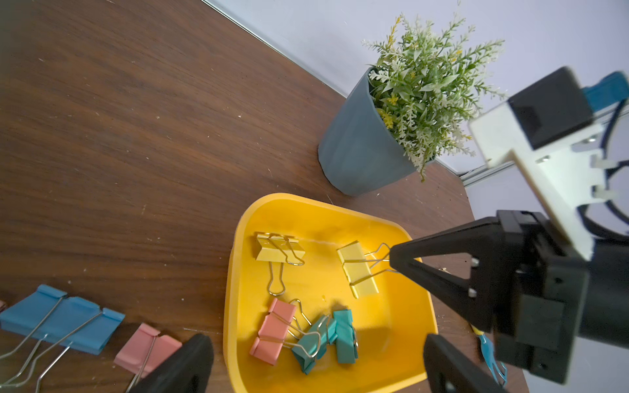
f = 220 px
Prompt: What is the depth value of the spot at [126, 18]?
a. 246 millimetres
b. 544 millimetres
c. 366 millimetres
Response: a

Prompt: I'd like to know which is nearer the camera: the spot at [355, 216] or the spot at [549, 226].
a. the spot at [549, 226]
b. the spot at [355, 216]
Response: a

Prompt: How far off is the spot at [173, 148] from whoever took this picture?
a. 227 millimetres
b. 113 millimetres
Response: a

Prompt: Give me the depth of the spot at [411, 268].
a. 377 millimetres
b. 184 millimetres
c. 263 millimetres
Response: b

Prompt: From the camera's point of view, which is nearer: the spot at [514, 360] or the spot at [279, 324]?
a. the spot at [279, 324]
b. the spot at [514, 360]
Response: b

